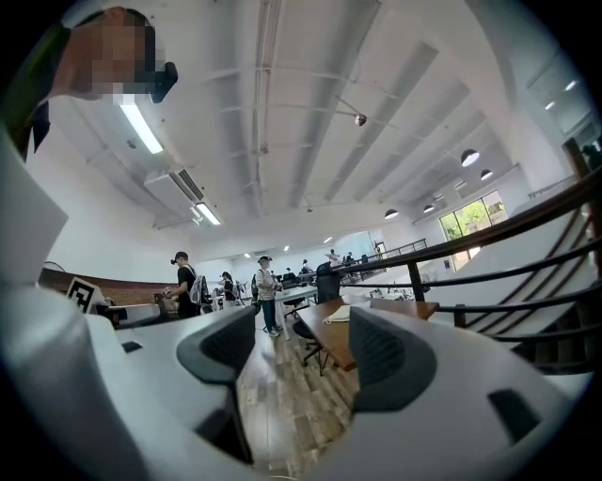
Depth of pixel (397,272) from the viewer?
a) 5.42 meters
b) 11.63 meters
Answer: a)
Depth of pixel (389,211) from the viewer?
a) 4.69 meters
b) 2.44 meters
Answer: a)
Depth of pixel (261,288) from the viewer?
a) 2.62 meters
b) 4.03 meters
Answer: a)
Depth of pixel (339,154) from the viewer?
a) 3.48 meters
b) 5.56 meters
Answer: a)
